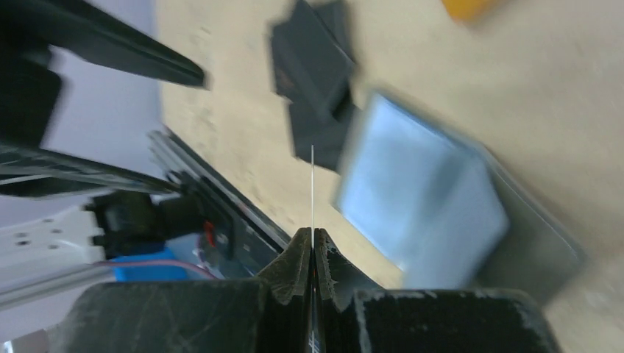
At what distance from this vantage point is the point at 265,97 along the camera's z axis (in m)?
0.324

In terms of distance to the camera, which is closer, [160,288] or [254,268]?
[160,288]

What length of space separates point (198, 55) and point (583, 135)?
17.14 inches

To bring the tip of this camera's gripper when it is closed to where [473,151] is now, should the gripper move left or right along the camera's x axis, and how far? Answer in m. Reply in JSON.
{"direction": "right", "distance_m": 0.084}

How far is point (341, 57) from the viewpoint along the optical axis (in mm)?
219

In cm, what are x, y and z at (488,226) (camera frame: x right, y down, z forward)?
(8.7, 2.3, 16.2)

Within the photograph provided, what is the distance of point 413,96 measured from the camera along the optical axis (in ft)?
0.641

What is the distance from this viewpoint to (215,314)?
0.031 m

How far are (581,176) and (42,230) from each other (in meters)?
0.492

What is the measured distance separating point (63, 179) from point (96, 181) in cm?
2.3

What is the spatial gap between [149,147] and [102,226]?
348mm

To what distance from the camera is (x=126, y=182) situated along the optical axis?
0.123 metres

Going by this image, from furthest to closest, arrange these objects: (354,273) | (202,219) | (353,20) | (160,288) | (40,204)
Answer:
(40,204) > (202,219) > (353,20) > (354,273) > (160,288)

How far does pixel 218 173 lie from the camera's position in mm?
458

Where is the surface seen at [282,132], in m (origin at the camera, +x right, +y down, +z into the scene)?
(-0.035, -0.048, 0.314)

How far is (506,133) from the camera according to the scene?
0.522ft

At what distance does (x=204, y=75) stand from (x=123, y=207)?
1.162 feet

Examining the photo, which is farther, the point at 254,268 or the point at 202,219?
the point at 202,219

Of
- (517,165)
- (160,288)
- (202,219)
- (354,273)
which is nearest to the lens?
(160,288)

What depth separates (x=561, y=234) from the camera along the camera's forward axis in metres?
0.149

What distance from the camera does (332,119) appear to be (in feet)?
0.830

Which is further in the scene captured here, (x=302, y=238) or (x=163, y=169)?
(x=163, y=169)

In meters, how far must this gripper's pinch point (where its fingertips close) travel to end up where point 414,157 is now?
0.084

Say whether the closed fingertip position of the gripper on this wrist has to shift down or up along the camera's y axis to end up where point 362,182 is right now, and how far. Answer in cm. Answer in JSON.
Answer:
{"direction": "up", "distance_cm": 2.5}

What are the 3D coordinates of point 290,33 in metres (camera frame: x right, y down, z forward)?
(-0.022, -0.118, 0.254)

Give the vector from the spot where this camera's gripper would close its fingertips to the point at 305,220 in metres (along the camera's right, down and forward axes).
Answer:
(-0.011, 0.012, 0.164)

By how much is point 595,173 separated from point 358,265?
0.170 meters
